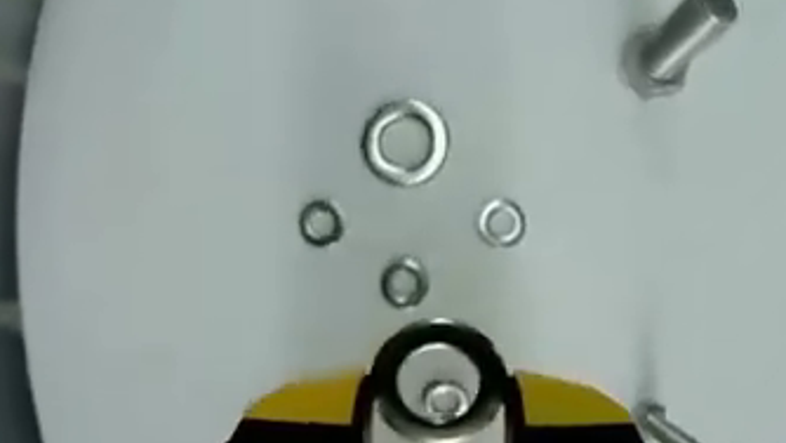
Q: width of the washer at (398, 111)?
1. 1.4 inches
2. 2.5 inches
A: 1
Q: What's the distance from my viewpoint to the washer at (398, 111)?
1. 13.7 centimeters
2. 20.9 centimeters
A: 2
